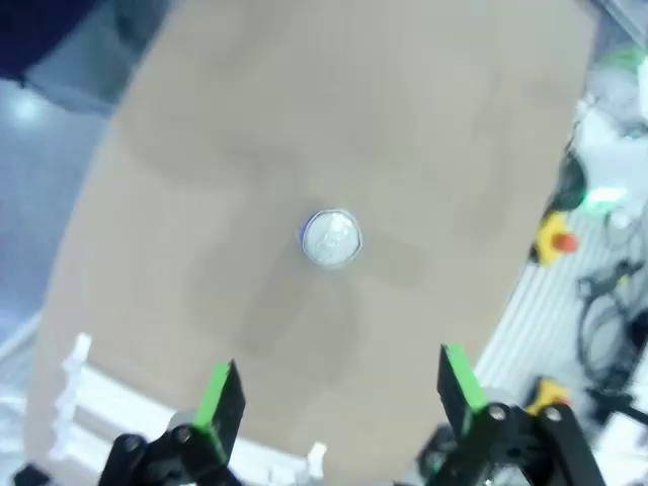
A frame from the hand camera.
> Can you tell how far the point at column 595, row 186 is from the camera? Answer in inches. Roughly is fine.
24 inches
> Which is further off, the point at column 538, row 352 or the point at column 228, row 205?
the point at column 538, row 352
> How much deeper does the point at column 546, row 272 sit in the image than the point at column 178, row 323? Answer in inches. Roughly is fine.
9 inches
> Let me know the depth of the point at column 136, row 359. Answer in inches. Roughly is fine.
17 inches
